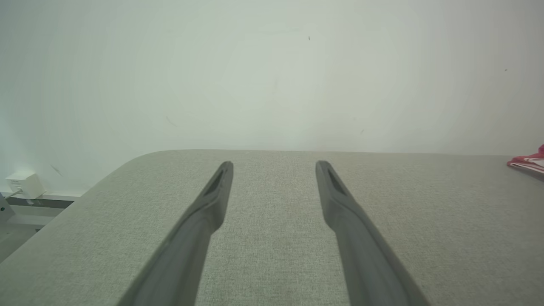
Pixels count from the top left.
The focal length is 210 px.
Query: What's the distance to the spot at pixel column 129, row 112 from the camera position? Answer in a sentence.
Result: It's about 618 millimetres away.
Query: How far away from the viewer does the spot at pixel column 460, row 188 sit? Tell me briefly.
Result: Roughly 337 millimetres from the viewpoint.
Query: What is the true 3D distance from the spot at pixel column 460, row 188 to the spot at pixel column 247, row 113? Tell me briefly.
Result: Straight line: 516 millimetres.
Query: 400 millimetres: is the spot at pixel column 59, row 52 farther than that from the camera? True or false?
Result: true
